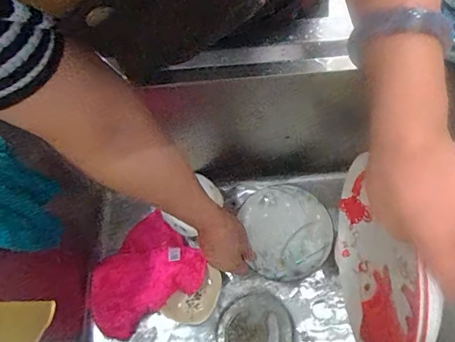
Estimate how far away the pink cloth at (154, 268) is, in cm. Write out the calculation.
Edge pixels: (186, 240), (99, 330)
Physical size ≈ 18.3 cm
Size in the image = √((186 − 99)² + (330 − 240)²) = 125 px
Focal length ≈ 430 px
Depth = focal length × physical size ÷ size in the image = 430 × 18.3 ÷ 125 = 63.0 cm
